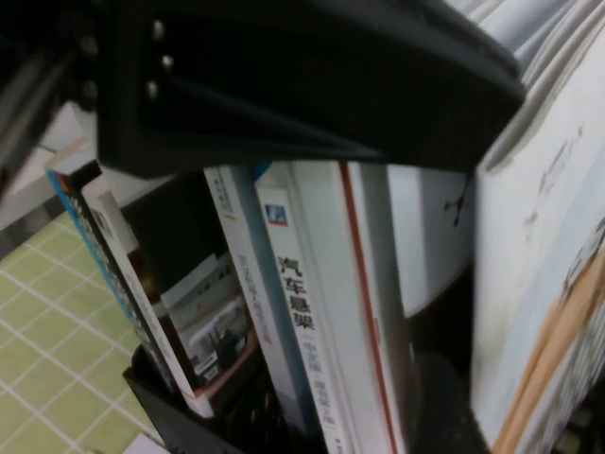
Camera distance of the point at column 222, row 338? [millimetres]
The depth is 317 mm.
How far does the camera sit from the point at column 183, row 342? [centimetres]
Maybe 29.6 cm.
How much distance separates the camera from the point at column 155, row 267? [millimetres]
It's roughly 258 mm from the lens.
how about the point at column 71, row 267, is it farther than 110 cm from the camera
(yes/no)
No
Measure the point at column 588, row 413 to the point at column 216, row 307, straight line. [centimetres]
roughly 27.6 cm
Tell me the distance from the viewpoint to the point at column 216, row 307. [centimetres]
About 30.4 cm.
